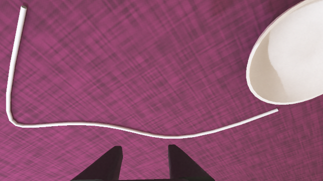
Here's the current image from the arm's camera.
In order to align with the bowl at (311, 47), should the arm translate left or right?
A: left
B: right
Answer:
B
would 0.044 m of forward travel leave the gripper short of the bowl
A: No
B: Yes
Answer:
B
